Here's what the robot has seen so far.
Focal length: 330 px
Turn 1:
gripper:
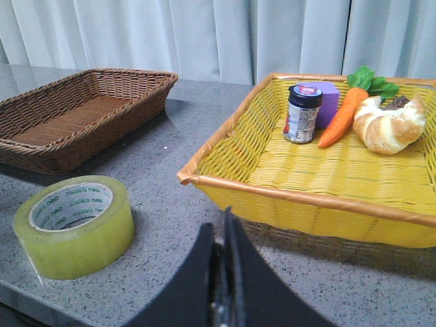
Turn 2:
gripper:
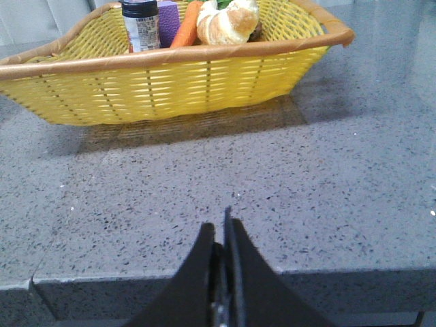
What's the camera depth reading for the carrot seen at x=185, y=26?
0.497 meters.
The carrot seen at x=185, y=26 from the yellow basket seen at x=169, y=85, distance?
0.271 meters.
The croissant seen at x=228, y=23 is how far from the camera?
0.438 meters.
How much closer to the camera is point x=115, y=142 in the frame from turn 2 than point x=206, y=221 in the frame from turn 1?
0.081 meters.
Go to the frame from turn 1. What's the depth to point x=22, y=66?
1.087 meters.
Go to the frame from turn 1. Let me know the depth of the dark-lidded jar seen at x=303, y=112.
0.487 meters.
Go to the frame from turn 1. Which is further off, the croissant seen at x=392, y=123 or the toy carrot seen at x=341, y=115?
The toy carrot.
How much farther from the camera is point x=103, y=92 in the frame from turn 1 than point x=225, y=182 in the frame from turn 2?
0.520 meters.
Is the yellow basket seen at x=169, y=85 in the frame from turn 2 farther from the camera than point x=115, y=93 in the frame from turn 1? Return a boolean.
False
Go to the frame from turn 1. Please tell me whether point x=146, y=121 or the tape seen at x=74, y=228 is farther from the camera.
Point x=146, y=121.
